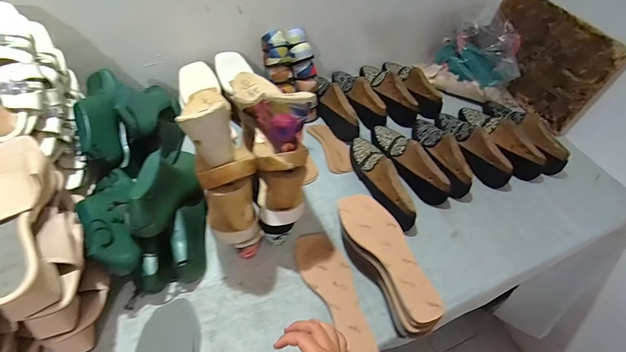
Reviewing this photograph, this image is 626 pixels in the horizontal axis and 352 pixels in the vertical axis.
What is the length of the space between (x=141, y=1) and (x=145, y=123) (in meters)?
0.252

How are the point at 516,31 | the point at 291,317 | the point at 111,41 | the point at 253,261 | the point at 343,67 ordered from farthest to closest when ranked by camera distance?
the point at 343,67 > the point at 516,31 > the point at 111,41 > the point at 253,261 > the point at 291,317

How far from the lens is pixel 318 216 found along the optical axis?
70.9 centimetres

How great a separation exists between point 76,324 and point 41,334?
4.0 centimetres

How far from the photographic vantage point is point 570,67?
808 mm

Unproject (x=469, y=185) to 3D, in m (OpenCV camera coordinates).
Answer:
(0.337, 0.021, 0.734)

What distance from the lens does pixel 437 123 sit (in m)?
0.889

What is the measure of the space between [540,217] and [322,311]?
1.737 feet

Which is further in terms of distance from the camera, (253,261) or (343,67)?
(343,67)

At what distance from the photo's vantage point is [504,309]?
41.14 inches

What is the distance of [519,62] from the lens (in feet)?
3.066

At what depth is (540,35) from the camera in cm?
85.1

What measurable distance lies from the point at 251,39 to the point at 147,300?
60.1cm

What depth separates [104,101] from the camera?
0.633m

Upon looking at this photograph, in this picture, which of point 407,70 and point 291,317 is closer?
point 291,317

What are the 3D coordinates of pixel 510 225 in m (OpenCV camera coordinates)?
(0.421, 0.106, 0.728)

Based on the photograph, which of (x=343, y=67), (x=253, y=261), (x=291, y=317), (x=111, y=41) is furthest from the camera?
(x=343, y=67)

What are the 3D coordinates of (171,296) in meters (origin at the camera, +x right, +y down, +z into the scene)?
(-0.242, 0.206, 0.583)

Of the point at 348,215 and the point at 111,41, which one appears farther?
the point at 111,41

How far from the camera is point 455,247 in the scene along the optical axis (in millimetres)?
689

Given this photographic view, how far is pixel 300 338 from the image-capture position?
15.77 inches

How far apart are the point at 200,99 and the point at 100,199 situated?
0.731ft

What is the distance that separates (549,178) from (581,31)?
332mm
